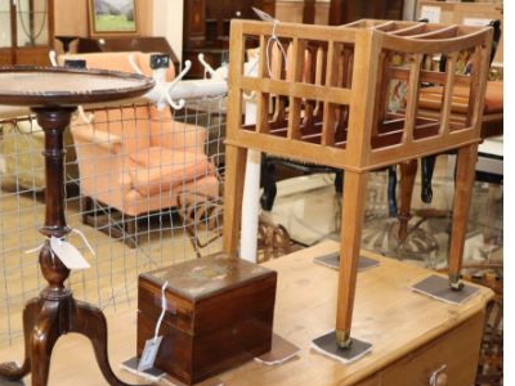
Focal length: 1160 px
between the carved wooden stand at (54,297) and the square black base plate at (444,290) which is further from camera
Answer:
square black base plate
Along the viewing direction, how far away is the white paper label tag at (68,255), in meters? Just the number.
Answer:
1.43
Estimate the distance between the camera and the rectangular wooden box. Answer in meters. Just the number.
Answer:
1.59
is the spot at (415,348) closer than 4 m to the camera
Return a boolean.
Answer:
true
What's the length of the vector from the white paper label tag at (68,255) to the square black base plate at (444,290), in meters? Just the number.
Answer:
0.80
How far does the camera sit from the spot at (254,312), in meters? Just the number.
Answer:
1.67
